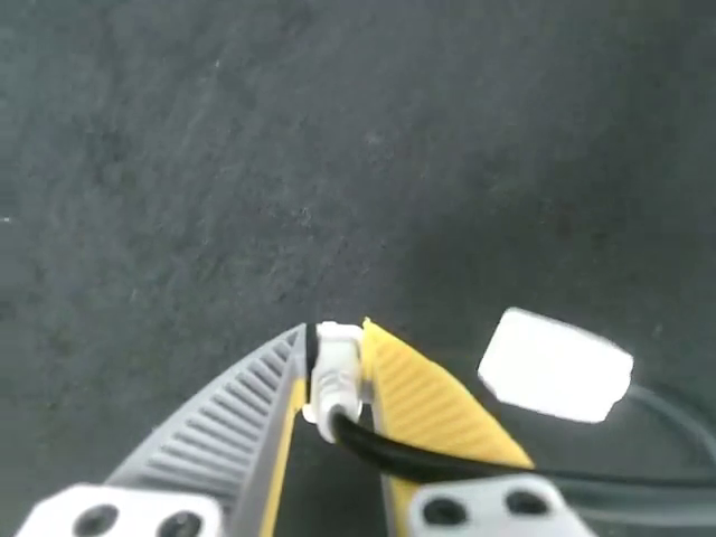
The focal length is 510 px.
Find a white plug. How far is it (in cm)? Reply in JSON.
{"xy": [336, 379], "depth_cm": 11.7}
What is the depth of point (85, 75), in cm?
15.2
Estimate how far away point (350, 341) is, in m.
0.13
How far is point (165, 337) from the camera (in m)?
0.18
